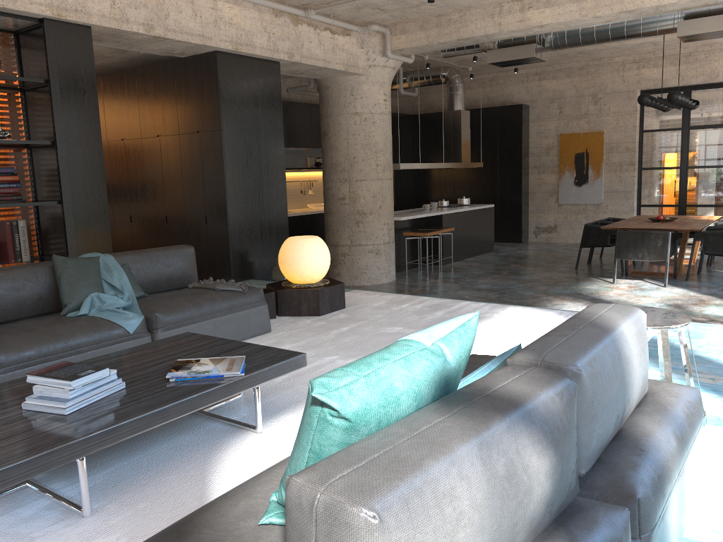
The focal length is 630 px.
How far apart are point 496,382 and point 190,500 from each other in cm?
138

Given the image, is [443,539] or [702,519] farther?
[702,519]

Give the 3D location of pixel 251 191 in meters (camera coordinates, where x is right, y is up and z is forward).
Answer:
(-1.29, 0.93, 7.32)

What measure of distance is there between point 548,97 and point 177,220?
30.2ft

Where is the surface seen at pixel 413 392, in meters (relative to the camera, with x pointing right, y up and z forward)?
(0.11, -0.26, 1.35)

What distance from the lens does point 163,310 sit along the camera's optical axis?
13.3ft

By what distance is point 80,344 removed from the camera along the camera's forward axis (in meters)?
3.57

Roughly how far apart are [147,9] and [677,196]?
35.2 ft

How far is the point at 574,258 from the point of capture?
11322 millimetres

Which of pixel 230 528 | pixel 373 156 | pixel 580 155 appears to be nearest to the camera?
pixel 230 528

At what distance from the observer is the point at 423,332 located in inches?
59.2

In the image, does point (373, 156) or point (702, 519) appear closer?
point (702, 519)

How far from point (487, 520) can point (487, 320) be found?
3.87 metres

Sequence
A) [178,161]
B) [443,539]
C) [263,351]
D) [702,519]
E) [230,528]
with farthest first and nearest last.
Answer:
[178,161] → [263,351] → [702,519] → [230,528] → [443,539]

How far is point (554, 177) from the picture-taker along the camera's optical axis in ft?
44.9

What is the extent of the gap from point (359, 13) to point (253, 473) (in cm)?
681

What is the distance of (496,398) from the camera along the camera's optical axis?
4.52ft

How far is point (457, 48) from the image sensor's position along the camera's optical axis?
355 inches

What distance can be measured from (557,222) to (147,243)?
9.16 metres

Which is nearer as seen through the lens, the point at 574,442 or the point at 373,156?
the point at 574,442

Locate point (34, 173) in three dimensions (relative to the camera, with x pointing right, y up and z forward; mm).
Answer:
(-3042, 902, 5820)

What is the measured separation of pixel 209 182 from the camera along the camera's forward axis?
7.15 meters

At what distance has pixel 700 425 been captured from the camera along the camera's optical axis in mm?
2191
